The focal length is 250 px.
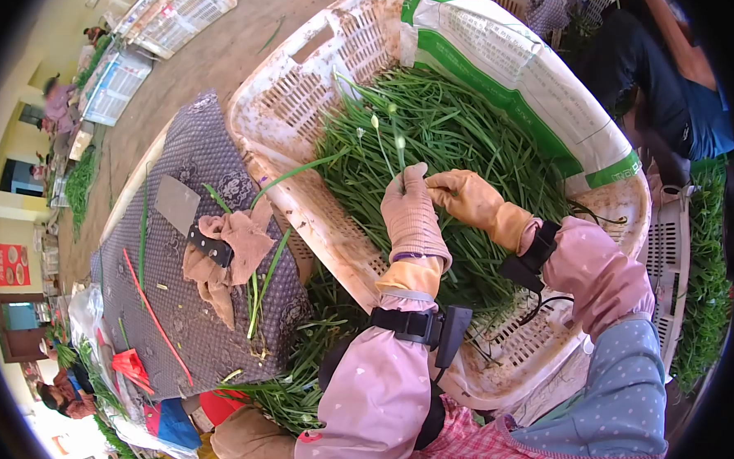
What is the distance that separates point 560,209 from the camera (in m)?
0.44

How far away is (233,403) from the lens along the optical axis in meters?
0.54

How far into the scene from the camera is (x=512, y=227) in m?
0.28

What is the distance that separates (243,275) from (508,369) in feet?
1.35

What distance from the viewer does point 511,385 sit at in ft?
0.89

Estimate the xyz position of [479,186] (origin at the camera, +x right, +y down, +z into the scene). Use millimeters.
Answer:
(153, -57, 316)

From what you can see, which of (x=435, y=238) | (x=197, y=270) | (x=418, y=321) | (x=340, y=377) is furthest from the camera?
(x=197, y=270)

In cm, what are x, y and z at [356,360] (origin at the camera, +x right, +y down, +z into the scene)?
(-0.9, 12.2, 21.3)

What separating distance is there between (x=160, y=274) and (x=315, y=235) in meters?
0.33

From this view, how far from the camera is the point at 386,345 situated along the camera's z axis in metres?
0.21

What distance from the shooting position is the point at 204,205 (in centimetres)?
33.1

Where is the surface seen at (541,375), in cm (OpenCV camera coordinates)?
(24.5, 20.4, 24.6)

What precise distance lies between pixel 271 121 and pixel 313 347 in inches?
17.49

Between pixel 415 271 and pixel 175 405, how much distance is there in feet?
3.20

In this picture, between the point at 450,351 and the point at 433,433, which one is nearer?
the point at 450,351

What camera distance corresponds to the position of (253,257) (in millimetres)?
286

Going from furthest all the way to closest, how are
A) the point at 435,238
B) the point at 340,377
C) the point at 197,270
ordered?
the point at 197,270, the point at 435,238, the point at 340,377

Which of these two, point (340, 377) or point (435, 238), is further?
point (435, 238)

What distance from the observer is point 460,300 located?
480mm

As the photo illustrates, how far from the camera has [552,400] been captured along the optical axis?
0.48 m

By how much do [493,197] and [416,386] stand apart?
0.26m

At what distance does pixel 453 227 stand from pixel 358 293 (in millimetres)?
254
